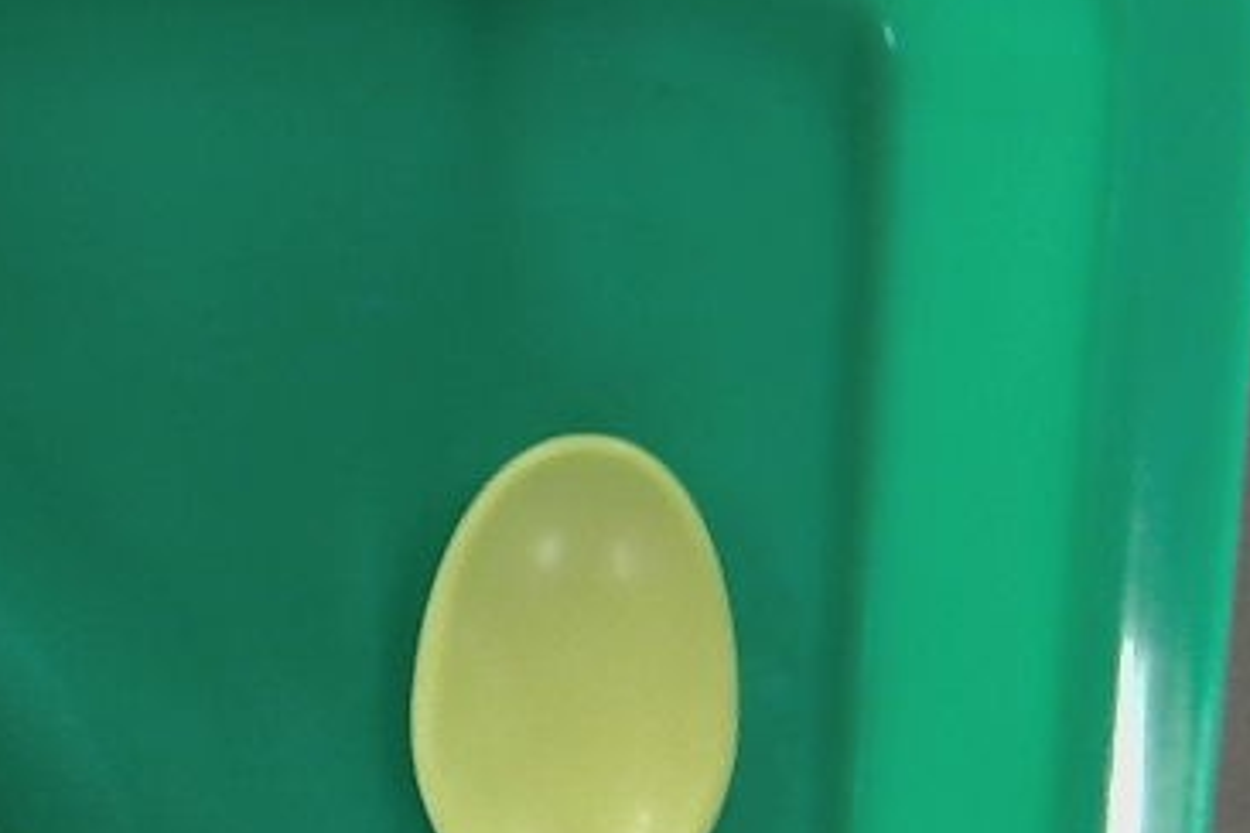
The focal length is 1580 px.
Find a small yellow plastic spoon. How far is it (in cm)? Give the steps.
Location: (575, 698)
Edge pixels: (418, 764), (732, 764)
Apparent size = 732 − 418 = 314 px
Real size ≈ 3.4 cm
Distance from the camera = focal length × real size ÷ apparent size = 1580 × 3.4 ÷ 314 = 17.1 cm
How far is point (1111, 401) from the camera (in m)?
0.161
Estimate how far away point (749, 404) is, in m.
0.178
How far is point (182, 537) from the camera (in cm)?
17.4
